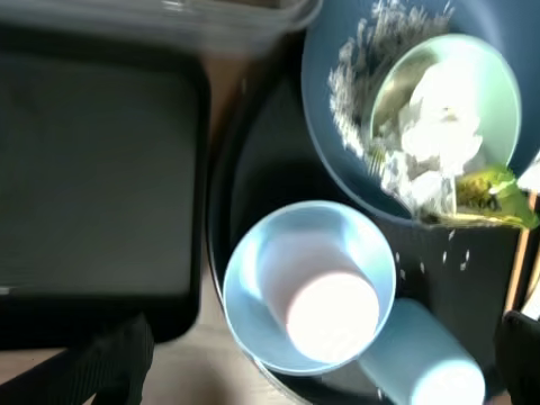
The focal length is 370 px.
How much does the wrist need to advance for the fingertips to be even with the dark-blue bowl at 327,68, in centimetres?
20.1 cm.
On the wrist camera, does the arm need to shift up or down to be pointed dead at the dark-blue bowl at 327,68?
Up.
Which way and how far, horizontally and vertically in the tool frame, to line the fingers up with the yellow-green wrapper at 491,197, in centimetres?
Right: 11.6 cm / down: 3.6 cm.
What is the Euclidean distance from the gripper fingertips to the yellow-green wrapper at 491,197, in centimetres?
20.1 cm.
